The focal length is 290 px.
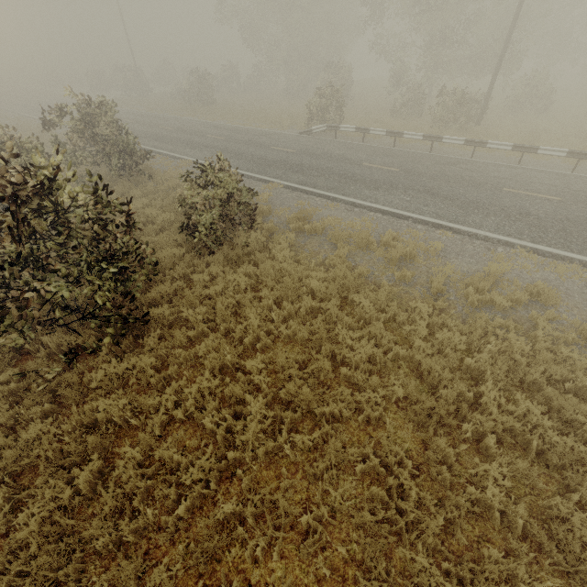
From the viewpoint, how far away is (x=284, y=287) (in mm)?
7086

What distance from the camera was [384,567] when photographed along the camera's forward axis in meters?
3.63

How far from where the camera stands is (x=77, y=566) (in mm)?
3650

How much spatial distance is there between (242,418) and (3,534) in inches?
137

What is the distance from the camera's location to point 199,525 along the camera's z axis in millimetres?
3996

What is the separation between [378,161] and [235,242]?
8.98m

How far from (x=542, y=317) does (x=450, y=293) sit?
5.82 ft

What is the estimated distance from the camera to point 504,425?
4.45 metres

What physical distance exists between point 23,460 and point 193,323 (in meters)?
3.45

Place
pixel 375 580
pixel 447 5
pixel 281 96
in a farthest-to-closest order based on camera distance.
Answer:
pixel 281 96 → pixel 447 5 → pixel 375 580

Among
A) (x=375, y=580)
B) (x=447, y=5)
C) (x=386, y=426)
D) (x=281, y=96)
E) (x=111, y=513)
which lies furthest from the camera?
(x=281, y=96)

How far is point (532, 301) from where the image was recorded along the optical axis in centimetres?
681

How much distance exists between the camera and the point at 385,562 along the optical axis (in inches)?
144

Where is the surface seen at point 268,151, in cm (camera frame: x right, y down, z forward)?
(-139, -779, 1612)

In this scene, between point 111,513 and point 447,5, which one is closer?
point 111,513

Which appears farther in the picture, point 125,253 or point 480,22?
point 480,22

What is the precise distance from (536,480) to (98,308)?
7.77 m

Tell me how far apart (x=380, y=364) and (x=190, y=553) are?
4.14m

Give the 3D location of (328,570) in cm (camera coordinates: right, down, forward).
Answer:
(44, 342, 362)

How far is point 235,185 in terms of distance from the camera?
26.3 ft

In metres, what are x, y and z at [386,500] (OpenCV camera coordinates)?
(1.27, 2.83, 4.02)

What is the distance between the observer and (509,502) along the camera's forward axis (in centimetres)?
383

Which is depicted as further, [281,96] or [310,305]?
[281,96]
